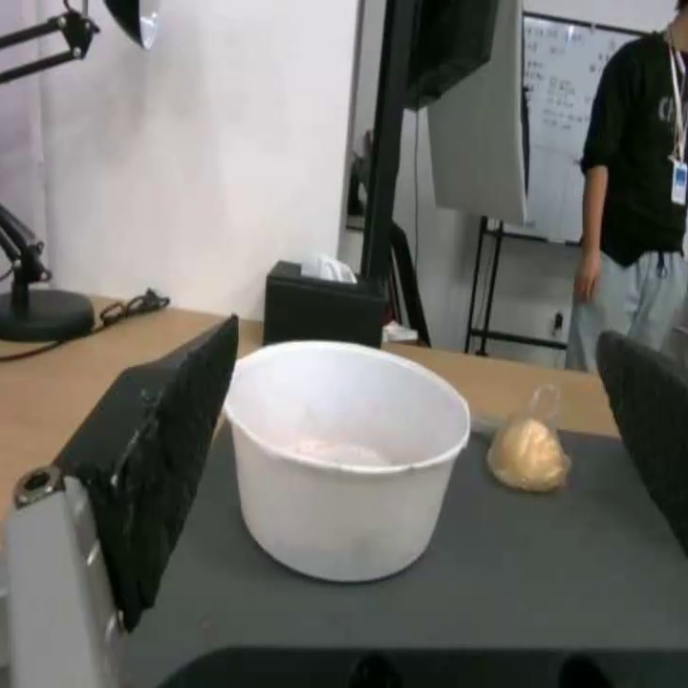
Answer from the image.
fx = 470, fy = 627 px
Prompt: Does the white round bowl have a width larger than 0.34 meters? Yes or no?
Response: no

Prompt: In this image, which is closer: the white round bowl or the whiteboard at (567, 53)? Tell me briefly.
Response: Looks like the white round bowl.

